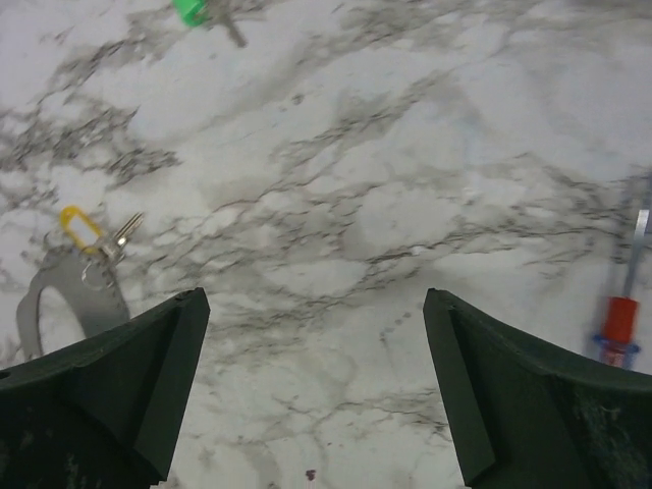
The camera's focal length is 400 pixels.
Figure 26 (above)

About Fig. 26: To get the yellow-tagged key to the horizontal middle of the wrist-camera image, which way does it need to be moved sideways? Right
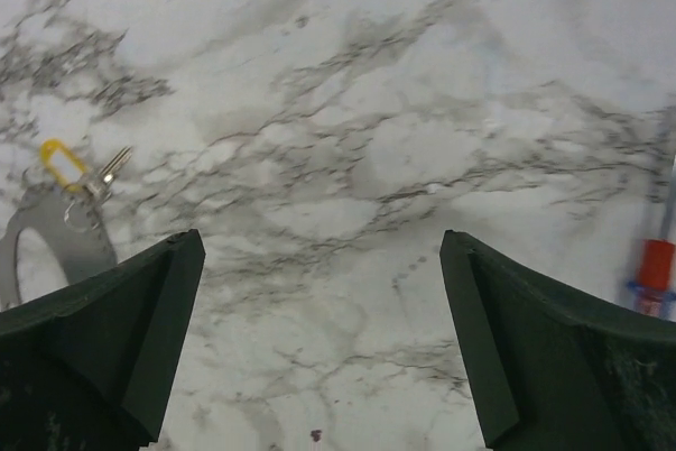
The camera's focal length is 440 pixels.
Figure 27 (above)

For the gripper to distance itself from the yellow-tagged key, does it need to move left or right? Right
